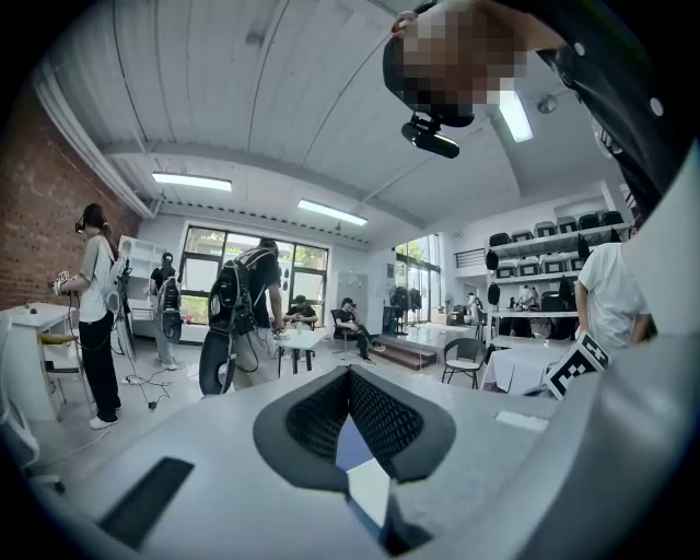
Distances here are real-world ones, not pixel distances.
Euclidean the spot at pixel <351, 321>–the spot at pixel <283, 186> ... 2.92 m.
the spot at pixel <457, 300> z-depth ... 6.92 m.
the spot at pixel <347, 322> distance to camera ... 3.43 m.
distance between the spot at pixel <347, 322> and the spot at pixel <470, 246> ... 7.03 m.
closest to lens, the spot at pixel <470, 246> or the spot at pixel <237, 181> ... The spot at pixel <237, 181>.
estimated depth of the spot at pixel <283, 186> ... 2.47 m.
